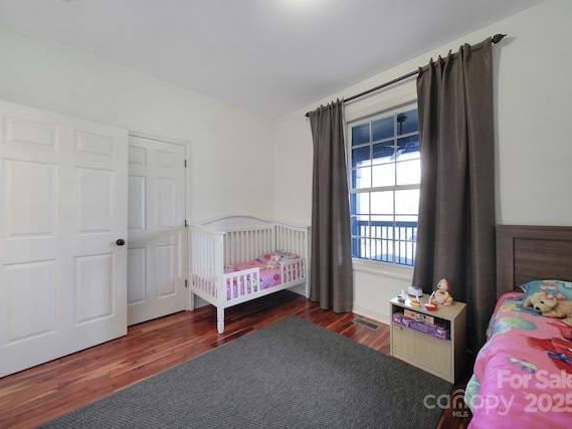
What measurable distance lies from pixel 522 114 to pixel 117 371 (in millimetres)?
3360

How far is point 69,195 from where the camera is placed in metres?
1.87

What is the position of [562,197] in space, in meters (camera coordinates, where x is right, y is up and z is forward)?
(1.77, 0.11, 1.62)

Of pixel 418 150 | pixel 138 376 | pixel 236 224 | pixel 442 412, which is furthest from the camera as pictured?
pixel 236 224

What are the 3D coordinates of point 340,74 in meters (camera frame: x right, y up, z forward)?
(0.54, 1.42, 2.49)

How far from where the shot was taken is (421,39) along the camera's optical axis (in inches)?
78.7

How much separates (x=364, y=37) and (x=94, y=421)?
10.1 feet

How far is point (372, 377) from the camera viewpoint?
1.63 metres

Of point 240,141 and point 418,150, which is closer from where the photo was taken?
point 418,150

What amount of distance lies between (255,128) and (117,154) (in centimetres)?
184

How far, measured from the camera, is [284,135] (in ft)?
11.4

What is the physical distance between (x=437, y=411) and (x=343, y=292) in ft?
4.38

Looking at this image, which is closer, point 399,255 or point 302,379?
point 302,379

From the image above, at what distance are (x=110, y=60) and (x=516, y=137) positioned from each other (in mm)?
3402

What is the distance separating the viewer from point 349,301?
8.73ft

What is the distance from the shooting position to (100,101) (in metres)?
2.18

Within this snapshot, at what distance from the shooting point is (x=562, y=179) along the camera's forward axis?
162cm

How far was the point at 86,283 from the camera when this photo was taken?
1.96 metres

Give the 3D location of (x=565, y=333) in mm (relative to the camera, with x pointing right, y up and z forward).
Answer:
(1253, -534, 1132)

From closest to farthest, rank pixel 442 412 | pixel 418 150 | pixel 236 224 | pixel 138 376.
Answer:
pixel 442 412
pixel 138 376
pixel 418 150
pixel 236 224

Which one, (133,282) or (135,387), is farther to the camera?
(133,282)

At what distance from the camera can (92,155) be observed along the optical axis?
1976 mm

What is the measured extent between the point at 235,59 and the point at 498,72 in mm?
2082
